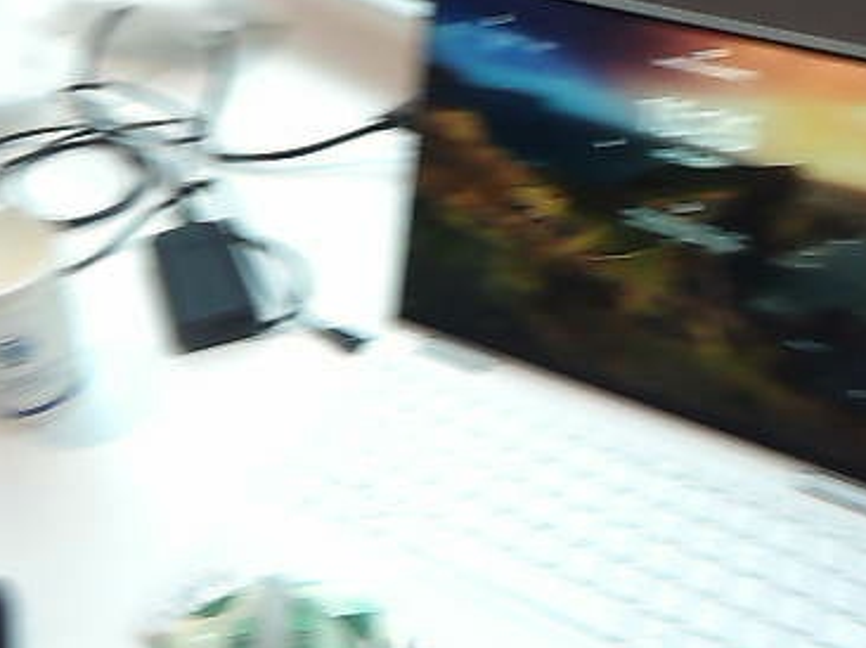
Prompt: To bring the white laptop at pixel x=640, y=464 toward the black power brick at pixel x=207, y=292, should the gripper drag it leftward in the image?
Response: Yes.

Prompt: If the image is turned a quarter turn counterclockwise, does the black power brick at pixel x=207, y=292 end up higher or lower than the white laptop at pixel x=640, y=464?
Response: Lower.

